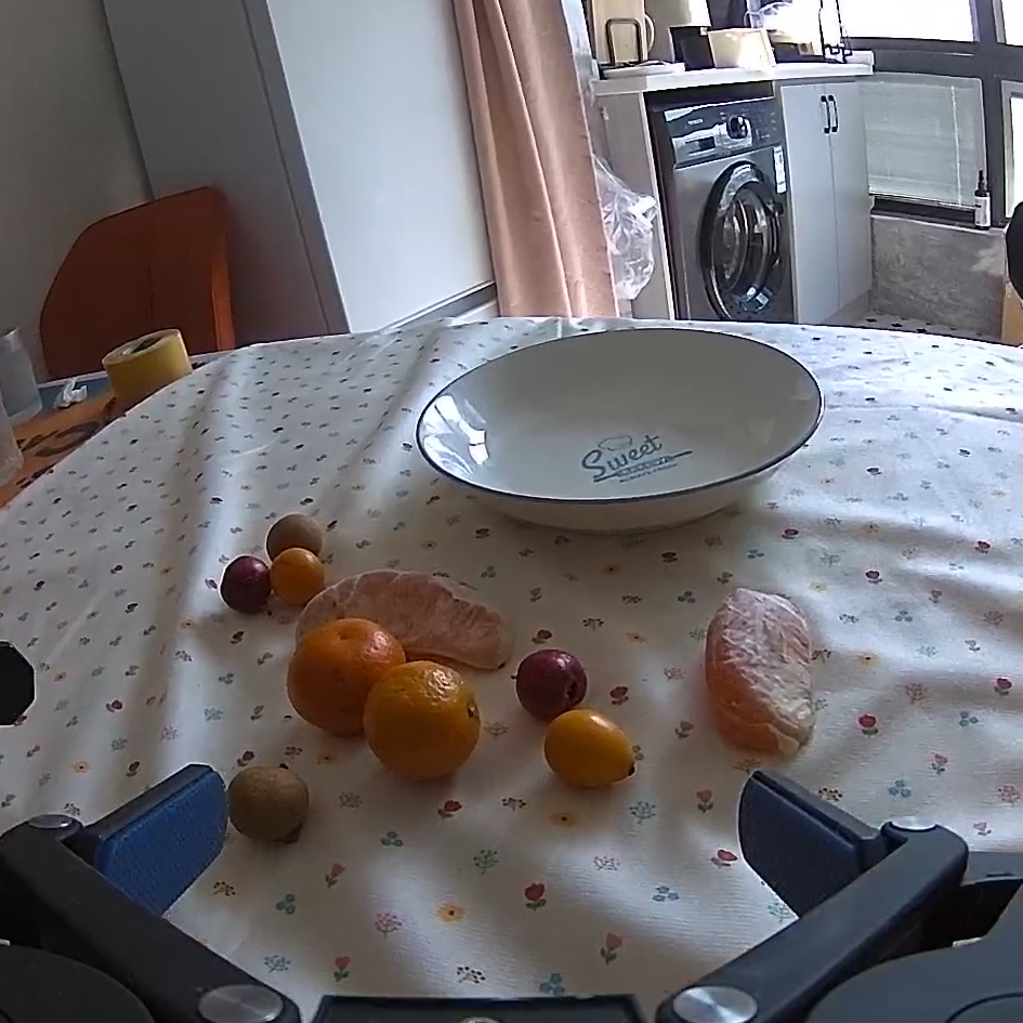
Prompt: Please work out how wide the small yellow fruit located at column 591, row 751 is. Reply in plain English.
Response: That'd be about 2.8 cm.

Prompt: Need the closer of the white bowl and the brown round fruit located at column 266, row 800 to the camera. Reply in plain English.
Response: It's the brown round fruit.

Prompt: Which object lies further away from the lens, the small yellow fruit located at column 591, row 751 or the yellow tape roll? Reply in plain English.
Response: Looks like the yellow tape roll.

